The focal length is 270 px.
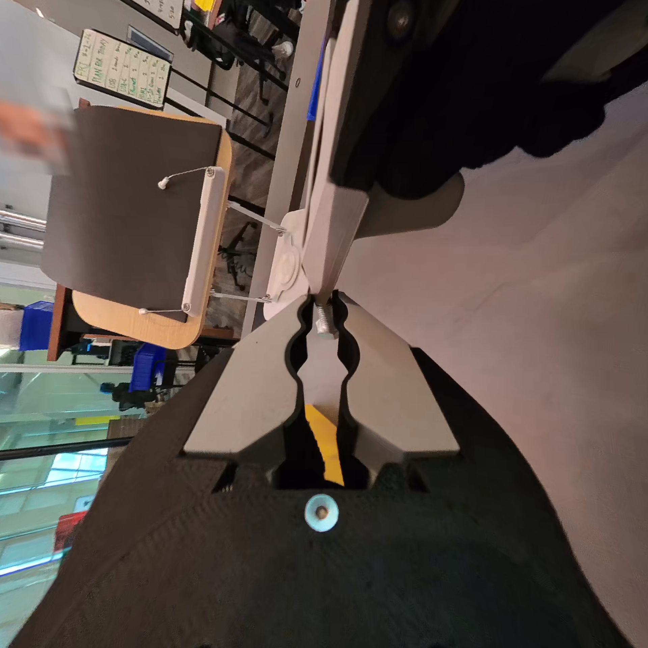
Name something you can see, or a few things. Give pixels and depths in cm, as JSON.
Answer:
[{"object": "bolt", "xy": [324, 324], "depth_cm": 14.4}, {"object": "tilted wooden board", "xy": [182, 332], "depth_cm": 42.2}]

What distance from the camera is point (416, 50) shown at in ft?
0.207

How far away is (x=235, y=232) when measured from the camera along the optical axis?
11.017 feet

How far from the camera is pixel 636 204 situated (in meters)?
0.168

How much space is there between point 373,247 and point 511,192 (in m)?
0.157

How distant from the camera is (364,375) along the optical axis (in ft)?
0.274

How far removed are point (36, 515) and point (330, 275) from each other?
6784 millimetres

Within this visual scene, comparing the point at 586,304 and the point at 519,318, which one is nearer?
the point at 586,304

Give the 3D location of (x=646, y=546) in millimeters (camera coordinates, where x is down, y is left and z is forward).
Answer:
(123, -178, 150)

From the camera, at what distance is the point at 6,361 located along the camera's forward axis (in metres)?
3.435

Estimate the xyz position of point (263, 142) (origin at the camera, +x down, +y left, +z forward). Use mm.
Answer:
(-1934, 649, 2898)

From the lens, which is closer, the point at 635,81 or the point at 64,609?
the point at 64,609

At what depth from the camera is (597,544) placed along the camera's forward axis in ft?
0.540

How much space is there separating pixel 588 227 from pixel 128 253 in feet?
1.786

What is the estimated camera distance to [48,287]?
117.35 inches

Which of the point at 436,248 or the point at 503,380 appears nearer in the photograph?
the point at 503,380

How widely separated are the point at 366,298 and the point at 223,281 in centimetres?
344.3

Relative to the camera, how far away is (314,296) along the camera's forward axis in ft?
0.438
